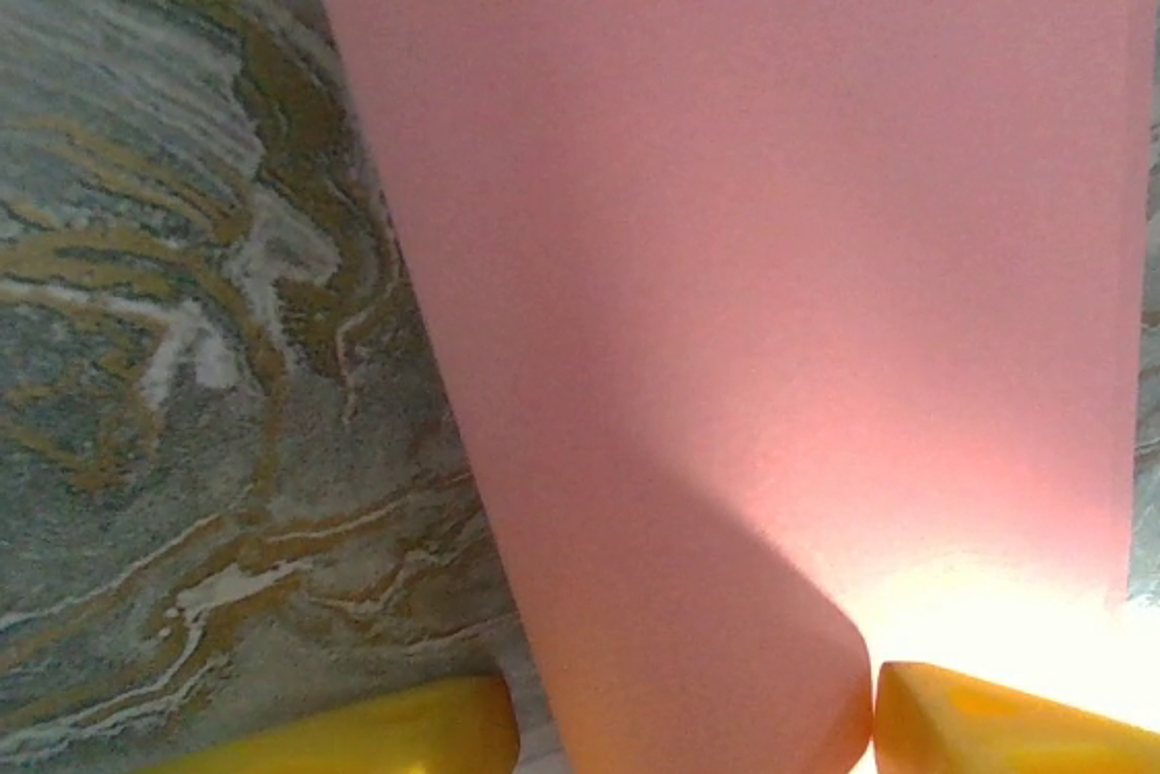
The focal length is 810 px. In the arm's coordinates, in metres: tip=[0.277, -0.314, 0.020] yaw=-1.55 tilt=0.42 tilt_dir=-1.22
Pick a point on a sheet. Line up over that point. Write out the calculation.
Sheet: at (764, 279)
Spot straight below the gripper: (682, 710)
Offset right in the image ≈ 0.008 m
Offset up in the image ≈ 0.050 m
Image right, in the arm's axes = (cos(yaw), sin(yaw)) = (cos(-1.55), sin(-1.55)) = (0.021, -1.000)
Image up, in the arm's axes = (-sin(yaw), cos(yaw)) = (1.000, 0.021)
Move = offset right * image right + offset up * image up = 0.008 * (0.021, -1.000) + 0.050 * (1.000, 0.021) = (0.050, -0.007) m
Goal = tip + move = (0.277, -0.314) + (0.050, -0.007) = (0.327, -0.321) m
Distance to move = sqrt(0.050^2 + (-0.007)^2) = 0.050 m
Already lined up (within 0.02 m)? 0.050 >= 0.02, so no
